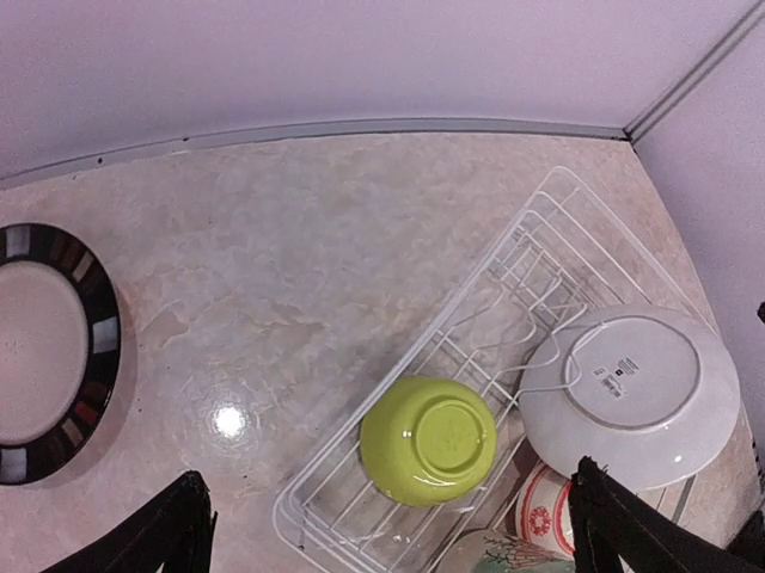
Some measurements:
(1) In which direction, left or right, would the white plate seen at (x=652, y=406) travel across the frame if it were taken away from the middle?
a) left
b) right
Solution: b
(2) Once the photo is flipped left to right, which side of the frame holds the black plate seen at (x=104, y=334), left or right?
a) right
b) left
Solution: a
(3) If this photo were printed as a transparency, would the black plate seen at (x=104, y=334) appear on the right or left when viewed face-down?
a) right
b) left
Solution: a
